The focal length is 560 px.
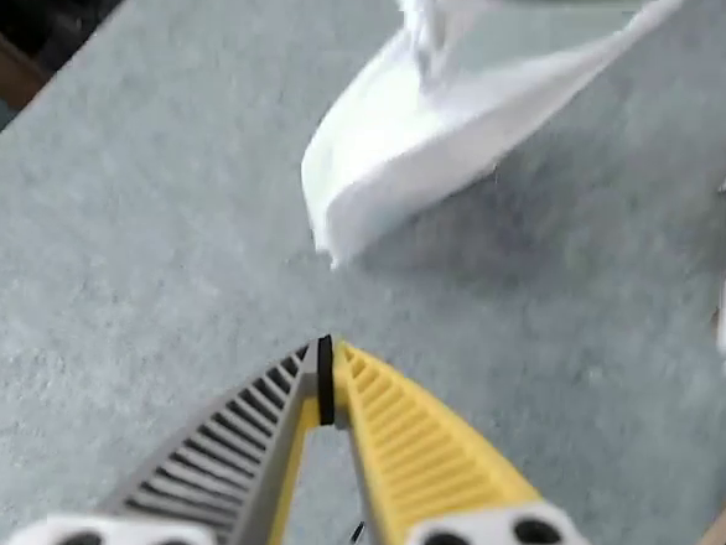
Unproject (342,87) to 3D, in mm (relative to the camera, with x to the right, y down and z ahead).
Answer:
(-14, -130, 394)

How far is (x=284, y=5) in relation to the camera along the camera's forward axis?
42.7 centimetres

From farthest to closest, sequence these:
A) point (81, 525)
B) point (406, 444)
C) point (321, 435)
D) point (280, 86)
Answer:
point (280, 86), point (321, 435), point (406, 444), point (81, 525)

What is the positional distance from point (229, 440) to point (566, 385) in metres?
0.25

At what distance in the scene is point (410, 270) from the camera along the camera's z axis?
0.35 meters

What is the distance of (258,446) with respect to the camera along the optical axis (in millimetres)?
96

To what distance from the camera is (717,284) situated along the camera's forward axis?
1.011 feet

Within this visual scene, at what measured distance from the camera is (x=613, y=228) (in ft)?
1.08

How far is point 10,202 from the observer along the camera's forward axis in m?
0.43

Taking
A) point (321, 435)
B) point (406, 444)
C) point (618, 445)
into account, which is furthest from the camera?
point (321, 435)

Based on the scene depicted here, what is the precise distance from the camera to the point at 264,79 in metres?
0.41

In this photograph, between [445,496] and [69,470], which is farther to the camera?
[69,470]

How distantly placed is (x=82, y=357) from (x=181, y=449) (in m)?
0.33

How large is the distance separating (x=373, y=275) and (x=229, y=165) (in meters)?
0.14

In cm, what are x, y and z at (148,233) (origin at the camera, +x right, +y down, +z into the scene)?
(-15.2, -2.8, 39.5)

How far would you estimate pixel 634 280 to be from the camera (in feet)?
1.04

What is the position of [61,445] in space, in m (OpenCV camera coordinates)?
(-0.193, 0.110, 0.360)

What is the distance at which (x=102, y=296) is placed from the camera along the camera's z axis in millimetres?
388

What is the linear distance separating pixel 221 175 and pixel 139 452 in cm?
19.0

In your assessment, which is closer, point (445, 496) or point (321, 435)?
point (445, 496)

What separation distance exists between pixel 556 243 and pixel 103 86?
364 millimetres

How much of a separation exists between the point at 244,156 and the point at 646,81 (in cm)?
26.3
